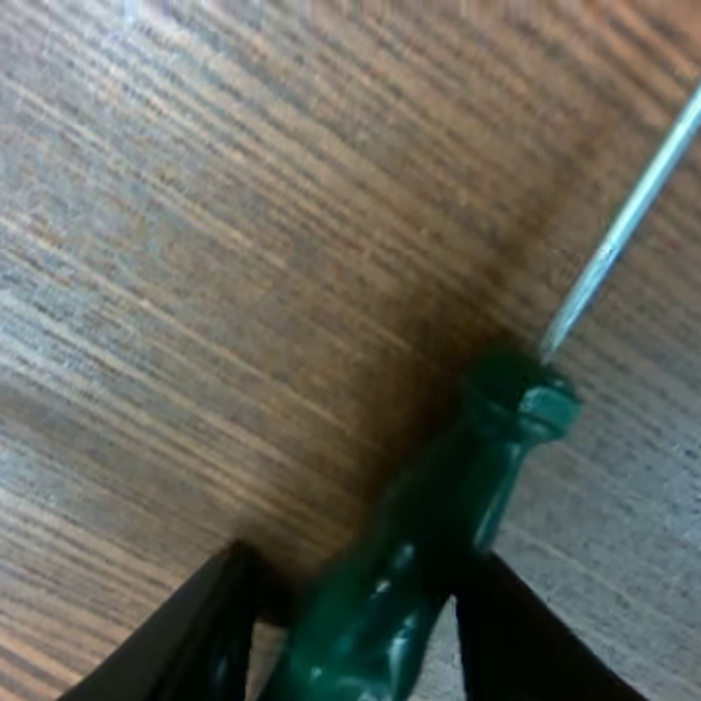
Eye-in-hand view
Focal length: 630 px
In order to align with the screwdriver seen at (429, 526), should the arm translate left or right? Answer: right
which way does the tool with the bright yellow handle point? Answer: the handle is actually green, not yellow, and its metal shaft points to the upper right.
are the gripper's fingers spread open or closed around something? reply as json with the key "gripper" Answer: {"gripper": "closed around something"}
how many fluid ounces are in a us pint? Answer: there are 16 us fluid ounces in a us pint.
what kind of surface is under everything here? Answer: a brown wood-grain surface
